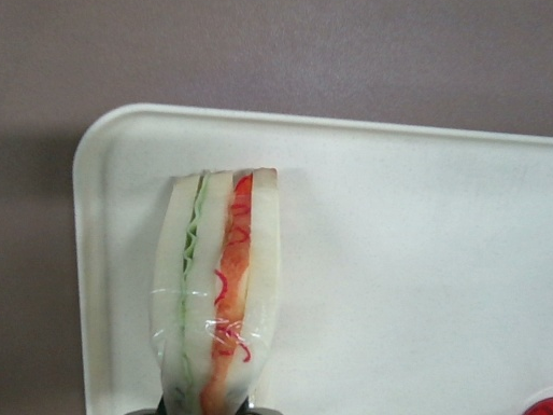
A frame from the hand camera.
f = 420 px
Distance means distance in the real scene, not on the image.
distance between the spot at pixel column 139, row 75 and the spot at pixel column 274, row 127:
69 mm
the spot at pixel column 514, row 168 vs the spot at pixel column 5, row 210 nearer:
The spot at pixel column 5, row 210
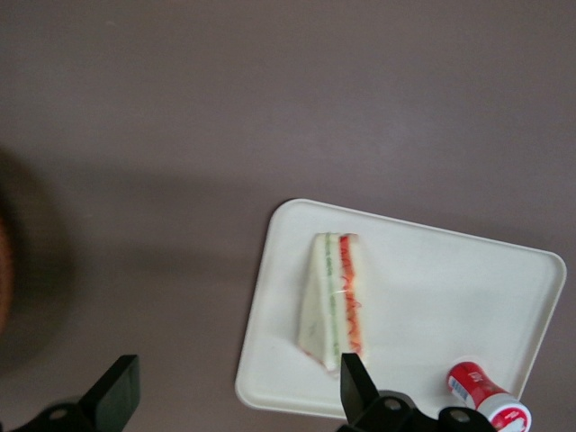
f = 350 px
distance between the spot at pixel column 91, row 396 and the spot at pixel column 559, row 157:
513 mm
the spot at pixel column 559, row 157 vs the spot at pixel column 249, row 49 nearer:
The spot at pixel column 249, row 49
